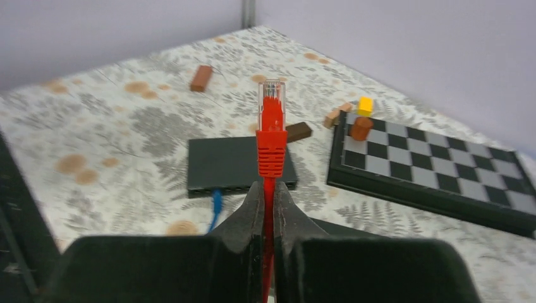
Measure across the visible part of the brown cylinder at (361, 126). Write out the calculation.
Real span ≈ 4.0 cm
Edge pixels: (355, 139), (366, 117)
Span in pixels = √((366 - 355)² + (139 - 117)²) = 25 px
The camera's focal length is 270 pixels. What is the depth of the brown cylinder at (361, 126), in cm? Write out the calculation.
Distance = focal length × real span / span in pixels = 270 × 4.0 / 25 = 43.2 cm
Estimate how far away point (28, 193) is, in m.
0.368
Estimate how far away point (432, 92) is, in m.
0.613
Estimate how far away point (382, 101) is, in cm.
62.2
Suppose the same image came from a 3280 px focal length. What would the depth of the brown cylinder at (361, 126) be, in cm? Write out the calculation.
Distance = focal length × real span / span in pixels = 3280 × 4.0 / 25 = 524.8 cm
